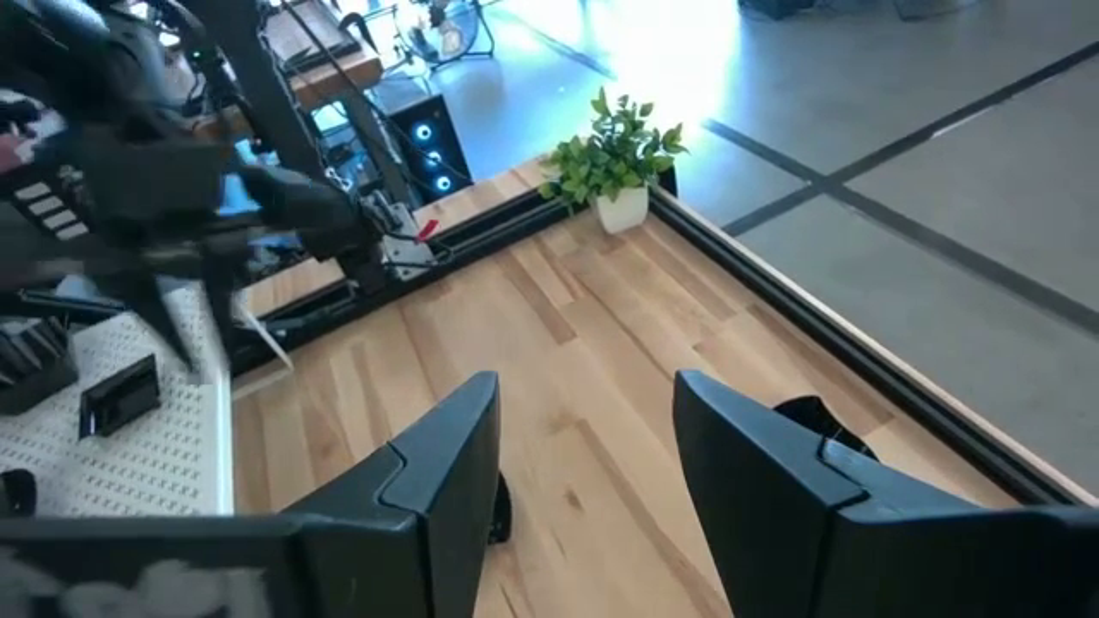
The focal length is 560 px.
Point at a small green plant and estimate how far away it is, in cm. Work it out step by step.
Position in the image: (613, 155)
Endpoints: (576, 205), (651, 109)
Apparent span = √((651 − 576)² + (205 − 109)²) = 122 px
Real span ≈ 14.8 cm
Distance = focal length × real span ÷ apparent span = 560 × 14.8 ÷ 122 = 67.9 cm
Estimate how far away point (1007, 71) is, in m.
2.313
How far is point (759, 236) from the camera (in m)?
1.938
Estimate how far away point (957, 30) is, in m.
2.641
